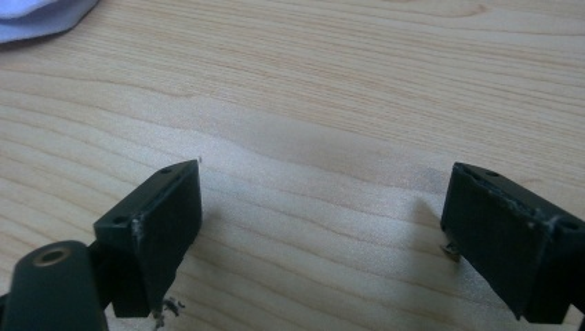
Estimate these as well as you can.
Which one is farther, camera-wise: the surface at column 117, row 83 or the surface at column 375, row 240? surface at column 117, row 83
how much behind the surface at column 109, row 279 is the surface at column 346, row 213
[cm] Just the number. 4.1
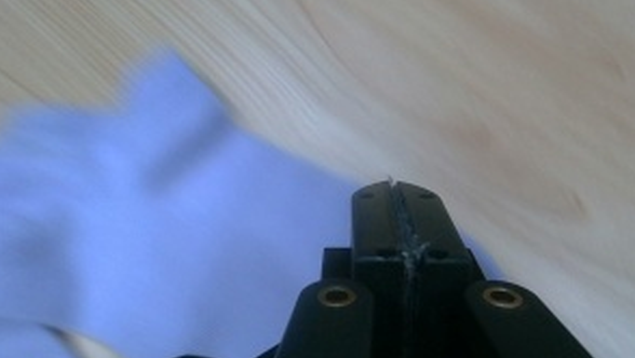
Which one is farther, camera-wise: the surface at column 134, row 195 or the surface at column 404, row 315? surface at column 134, row 195
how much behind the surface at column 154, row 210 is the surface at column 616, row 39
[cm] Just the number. 3.2
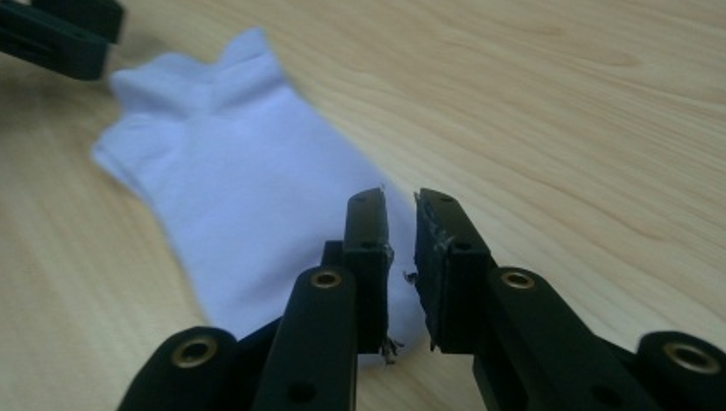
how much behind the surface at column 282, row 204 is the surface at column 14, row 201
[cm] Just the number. 2.5
